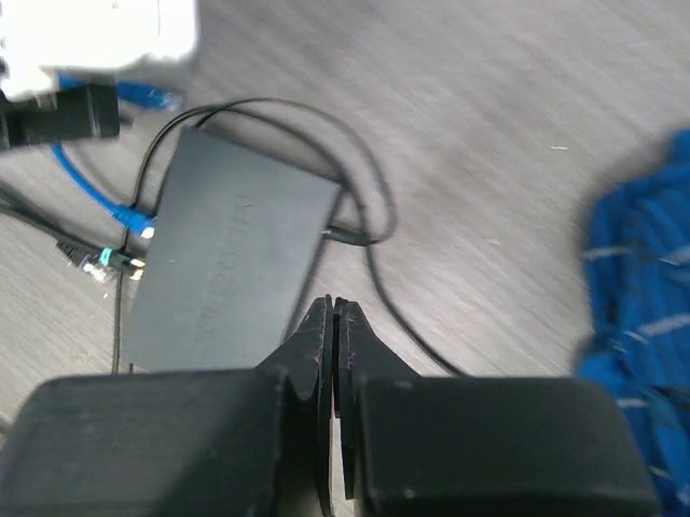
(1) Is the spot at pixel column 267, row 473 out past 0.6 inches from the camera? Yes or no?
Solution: yes
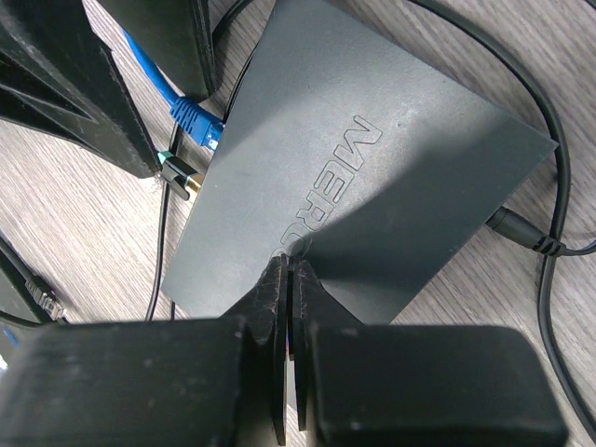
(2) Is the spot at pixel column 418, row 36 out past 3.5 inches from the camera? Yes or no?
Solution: yes
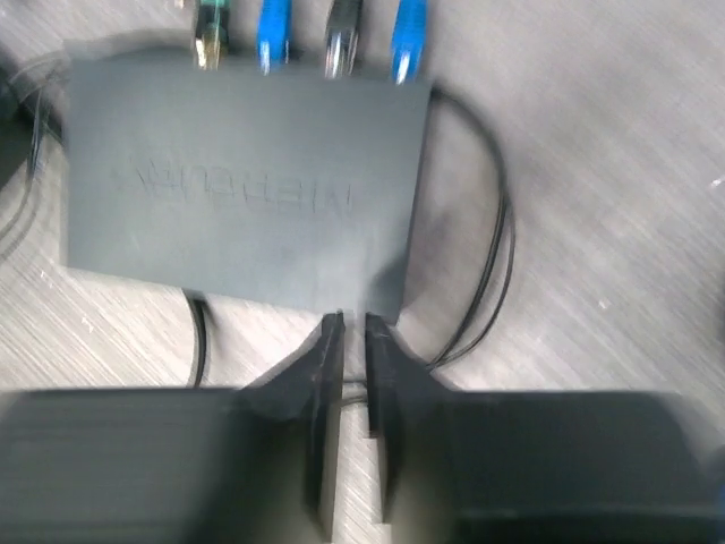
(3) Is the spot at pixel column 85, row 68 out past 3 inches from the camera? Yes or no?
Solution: yes
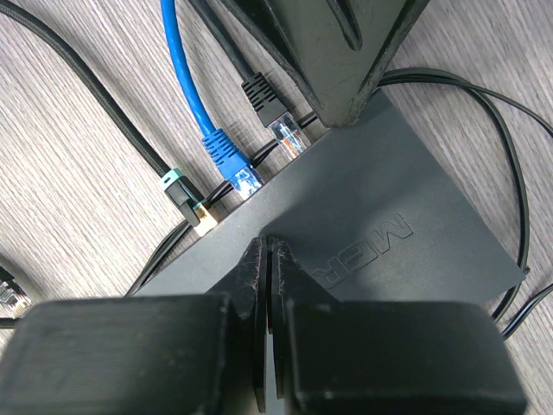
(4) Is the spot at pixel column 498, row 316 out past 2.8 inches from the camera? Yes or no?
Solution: yes
